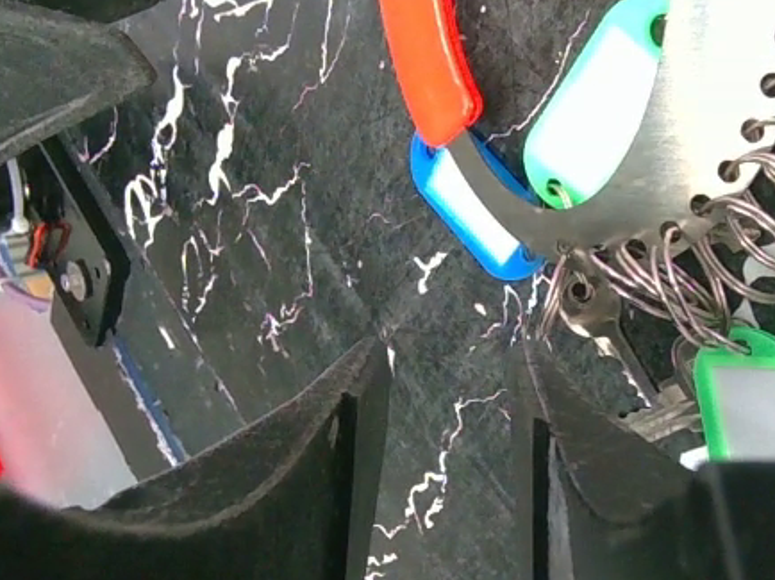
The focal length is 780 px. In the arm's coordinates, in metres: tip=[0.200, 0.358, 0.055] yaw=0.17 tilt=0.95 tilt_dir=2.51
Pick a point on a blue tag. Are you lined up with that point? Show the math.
Blue tag: pixel (491, 245)
Spot straight below the gripper: (554, 314)
Offset right in the picture ≈ -0.017 m
Offset up in the picture ≈ 0.013 m
Picture right, in the arm's axes = (cos(yaw), sin(yaw)) = (cos(0.17), sin(0.17)) = (0.986, 0.169)
Picture up, in the arm's axes = (-sin(yaw), cos(yaw)) = (-0.169, 0.986)
Move = offset right · picture right + offset up · picture up = -0.017 · (0.986, 0.169) + 0.013 · (-0.169, 0.986) = (-0.019, 0.010) m
Target = tip + move = (0.200, 0.358) + (-0.019, 0.010) = (0.181, 0.368) m
Distance to move = √((-0.019)² + 0.010²) = 0.021 m
Lined up (within 0.02 m)? 0.021 ≥ 0.02, so no
